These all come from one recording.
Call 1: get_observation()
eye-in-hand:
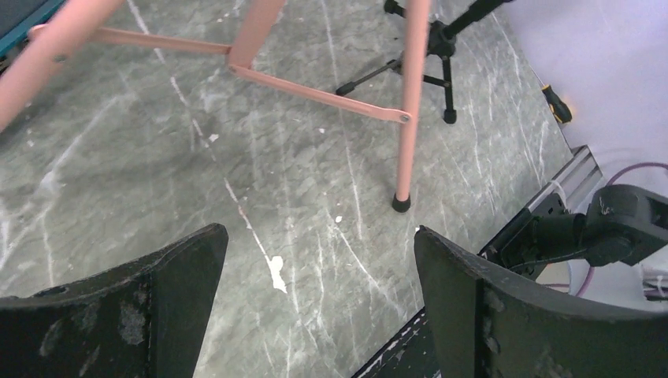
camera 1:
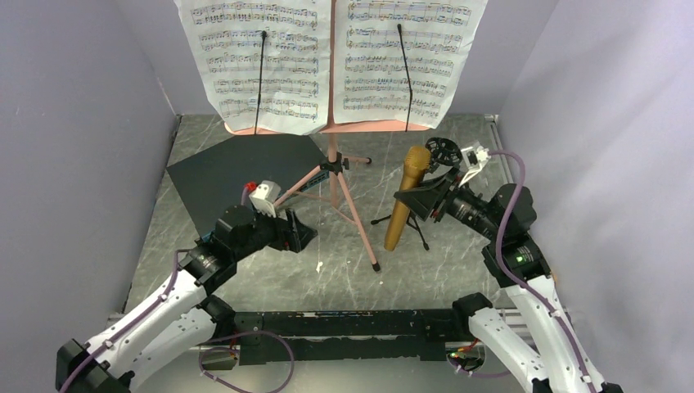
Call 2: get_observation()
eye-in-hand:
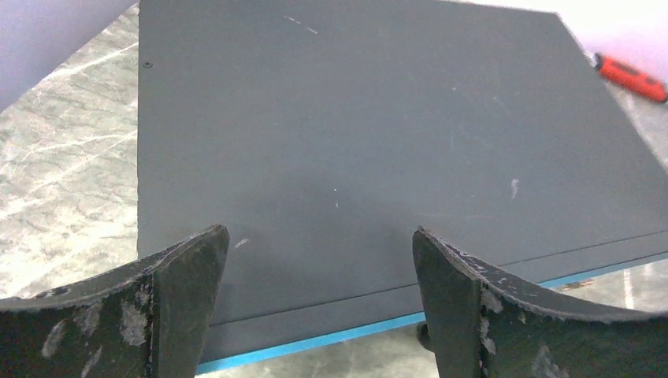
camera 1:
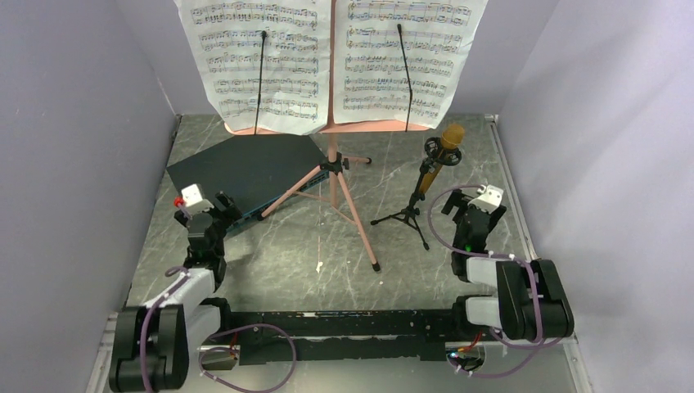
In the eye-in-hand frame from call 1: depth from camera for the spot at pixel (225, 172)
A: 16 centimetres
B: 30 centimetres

B

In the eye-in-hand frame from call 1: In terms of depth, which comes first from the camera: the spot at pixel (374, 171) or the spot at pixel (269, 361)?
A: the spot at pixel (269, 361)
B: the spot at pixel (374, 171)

A

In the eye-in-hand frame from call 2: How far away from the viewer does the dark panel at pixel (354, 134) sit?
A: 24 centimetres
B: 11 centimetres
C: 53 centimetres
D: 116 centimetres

A

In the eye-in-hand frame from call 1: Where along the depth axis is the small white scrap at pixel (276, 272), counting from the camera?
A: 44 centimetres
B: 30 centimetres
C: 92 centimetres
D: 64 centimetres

B

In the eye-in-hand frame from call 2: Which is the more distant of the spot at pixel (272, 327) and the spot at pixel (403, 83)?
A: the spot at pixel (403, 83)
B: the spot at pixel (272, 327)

A

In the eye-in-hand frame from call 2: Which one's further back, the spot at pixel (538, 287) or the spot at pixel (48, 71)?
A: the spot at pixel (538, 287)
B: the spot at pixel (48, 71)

B

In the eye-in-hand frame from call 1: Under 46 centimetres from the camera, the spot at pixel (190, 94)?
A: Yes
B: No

A

